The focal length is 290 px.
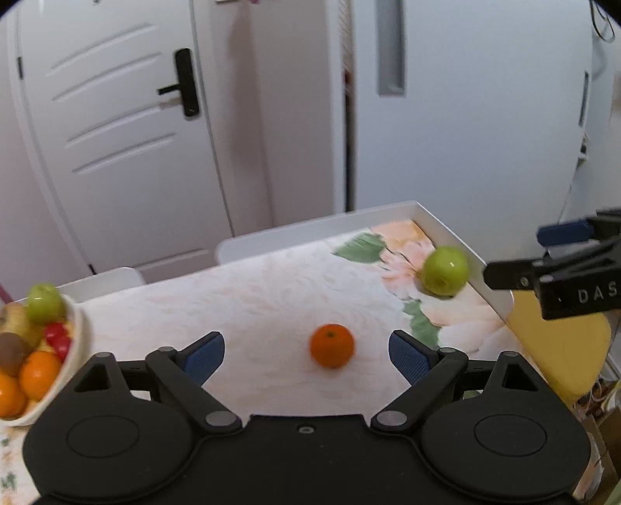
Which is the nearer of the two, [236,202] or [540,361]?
[540,361]

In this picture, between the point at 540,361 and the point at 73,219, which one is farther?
the point at 73,219

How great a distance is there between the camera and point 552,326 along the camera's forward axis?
0.606 ft

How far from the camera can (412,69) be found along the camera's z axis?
322mm

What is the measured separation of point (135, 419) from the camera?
2.11 inches

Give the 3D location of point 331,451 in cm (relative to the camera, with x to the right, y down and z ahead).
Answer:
(0.5, 3.8, 5.1)

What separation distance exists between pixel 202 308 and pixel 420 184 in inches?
15.39

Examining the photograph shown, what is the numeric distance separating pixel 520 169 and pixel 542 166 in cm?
11.3

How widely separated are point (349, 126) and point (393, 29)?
165 mm

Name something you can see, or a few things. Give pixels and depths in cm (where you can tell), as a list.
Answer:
- table [252, 295]: 31.2 cm
- yellow seat [562, 349]
- white bowl [76, 349]: 22.3 cm
- loose orange [332, 345]: 22.7 cm
- white panelled door [116, 128]: 84.0 cm

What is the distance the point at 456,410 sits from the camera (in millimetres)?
59

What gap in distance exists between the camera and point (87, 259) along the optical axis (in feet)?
3.639

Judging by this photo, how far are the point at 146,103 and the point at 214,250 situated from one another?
2.444 ft

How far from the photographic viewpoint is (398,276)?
0.322 meters

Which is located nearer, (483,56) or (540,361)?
(540,361)

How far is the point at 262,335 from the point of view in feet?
0.888

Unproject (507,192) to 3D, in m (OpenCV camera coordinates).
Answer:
(0.456, -0.176, 0.529)

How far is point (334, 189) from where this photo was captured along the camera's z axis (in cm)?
41.8
